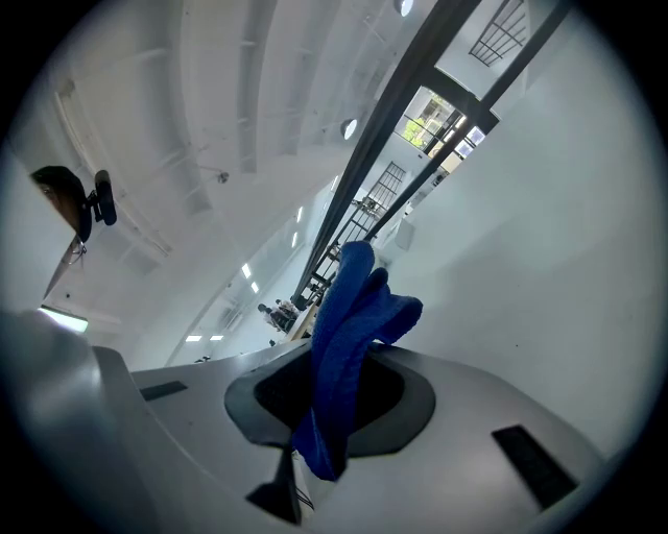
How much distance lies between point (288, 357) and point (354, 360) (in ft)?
0.12

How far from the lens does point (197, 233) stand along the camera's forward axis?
2457 mm

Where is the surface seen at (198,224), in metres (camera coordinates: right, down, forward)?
(-2.657, -0.817, 2.477)

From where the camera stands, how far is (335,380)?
0.248ft

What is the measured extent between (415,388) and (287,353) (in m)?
0.07

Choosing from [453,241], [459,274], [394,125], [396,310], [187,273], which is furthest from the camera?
[187,273]

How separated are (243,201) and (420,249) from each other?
388.6 centimetres

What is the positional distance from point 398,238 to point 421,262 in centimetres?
9.2

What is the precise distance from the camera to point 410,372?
0.205ft

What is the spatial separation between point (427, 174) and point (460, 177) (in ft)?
0.72

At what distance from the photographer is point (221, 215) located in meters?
2.80

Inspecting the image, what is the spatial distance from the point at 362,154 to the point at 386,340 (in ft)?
1.84

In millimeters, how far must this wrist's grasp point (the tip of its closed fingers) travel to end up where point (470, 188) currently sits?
323

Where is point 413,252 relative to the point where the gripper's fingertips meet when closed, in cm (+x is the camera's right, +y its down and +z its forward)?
(15.7, -7.9, 17.6)

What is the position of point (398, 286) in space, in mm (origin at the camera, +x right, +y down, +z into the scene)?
(112, 35, 268)

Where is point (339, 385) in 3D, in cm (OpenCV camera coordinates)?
(0.3, 6.6, 7.5)

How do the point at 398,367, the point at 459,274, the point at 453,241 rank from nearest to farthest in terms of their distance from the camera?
the point at 398,367 < the point at 459,274 < the point at 453,241

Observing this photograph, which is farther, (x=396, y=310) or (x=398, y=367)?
(x=396, y=310)

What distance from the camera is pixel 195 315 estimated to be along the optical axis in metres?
2.29

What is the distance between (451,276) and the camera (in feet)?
0.53

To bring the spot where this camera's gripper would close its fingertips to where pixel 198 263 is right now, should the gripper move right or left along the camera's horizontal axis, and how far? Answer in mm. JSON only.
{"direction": "left", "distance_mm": 2586}

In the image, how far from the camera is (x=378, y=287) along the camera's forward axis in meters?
0.10

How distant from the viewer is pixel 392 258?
0.34m

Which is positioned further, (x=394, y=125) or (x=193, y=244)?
(x=193, y=244)

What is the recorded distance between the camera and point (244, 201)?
315.0 centimetres

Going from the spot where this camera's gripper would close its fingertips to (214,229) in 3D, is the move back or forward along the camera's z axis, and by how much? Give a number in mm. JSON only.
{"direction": "forward", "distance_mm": 2581}

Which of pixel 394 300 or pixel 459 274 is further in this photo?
pixel 459 274
